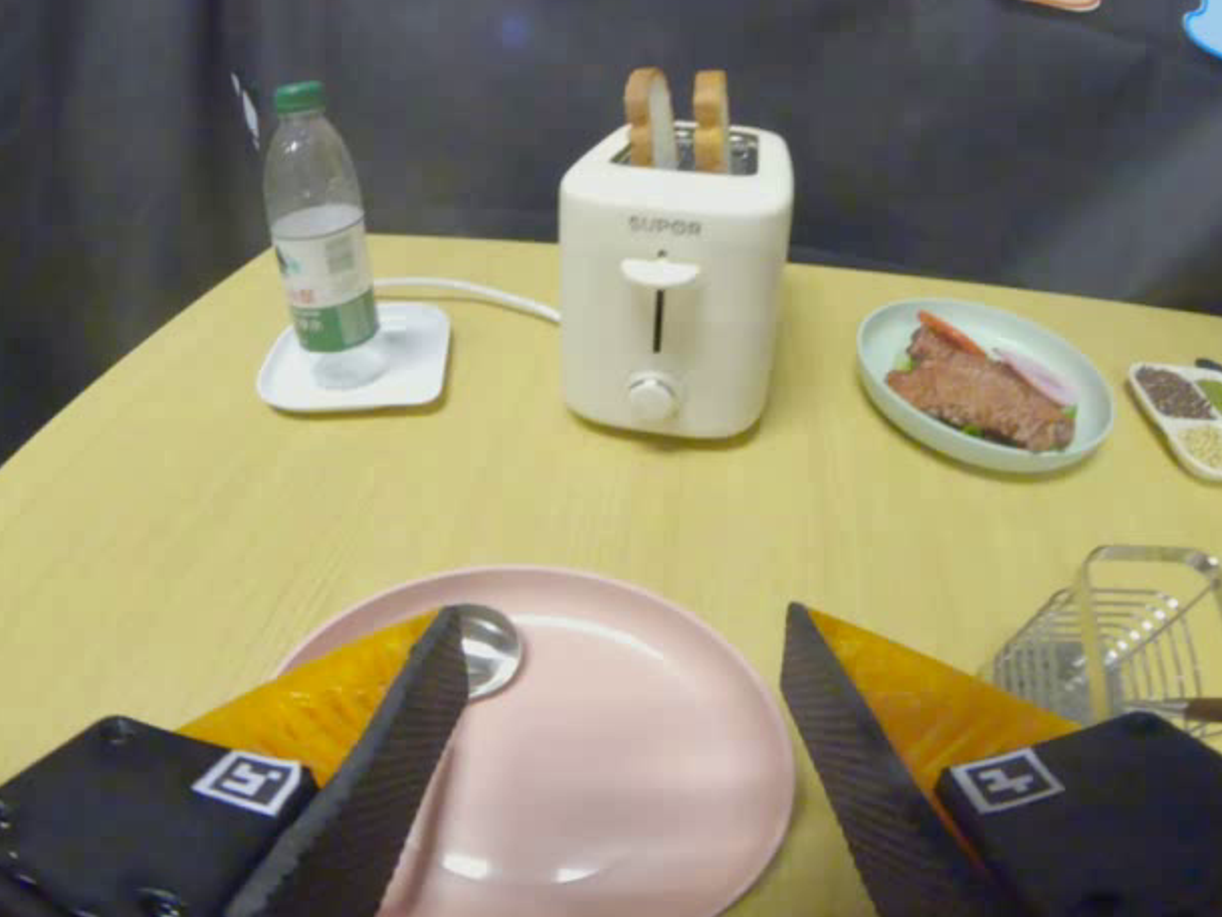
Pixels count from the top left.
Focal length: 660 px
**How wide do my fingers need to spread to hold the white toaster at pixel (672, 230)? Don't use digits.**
twelve centimetres

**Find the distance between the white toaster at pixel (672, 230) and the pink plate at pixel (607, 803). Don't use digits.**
thirty centimetres

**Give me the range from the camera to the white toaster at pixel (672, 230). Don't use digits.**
thirty-two centimetres

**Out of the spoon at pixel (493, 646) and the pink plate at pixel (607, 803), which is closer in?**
the pink plate

